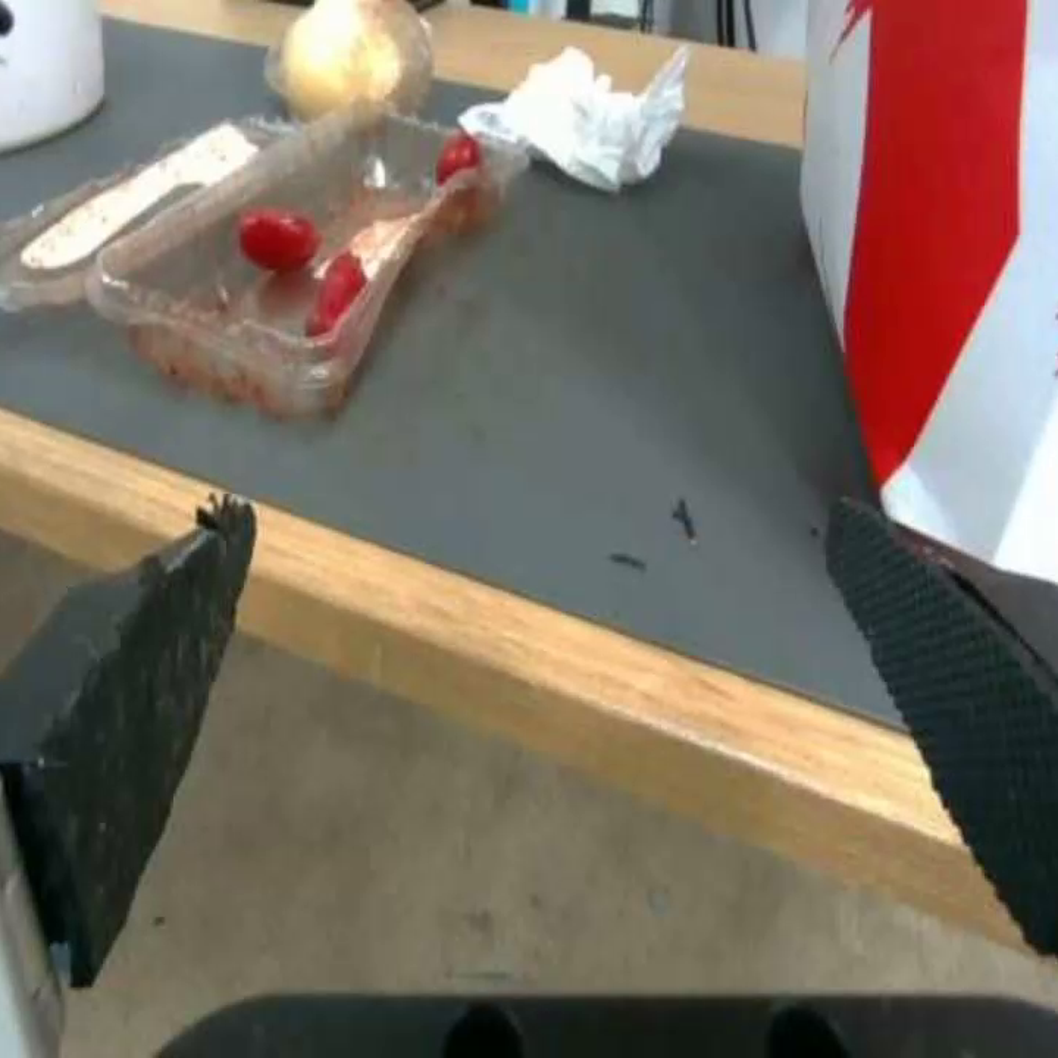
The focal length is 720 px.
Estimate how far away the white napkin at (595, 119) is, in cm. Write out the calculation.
Actual span ≈ 13.9 cm
Edges: (460, 119), (681, 119)
Apparent span = 681 − 460 = 221 px
Depth = focal length × actual span / apparent span = 720 × 13.9 / 221 = 45.3 cm
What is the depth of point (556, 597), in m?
0.214
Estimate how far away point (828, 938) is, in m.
0.998
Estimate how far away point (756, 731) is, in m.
0.190
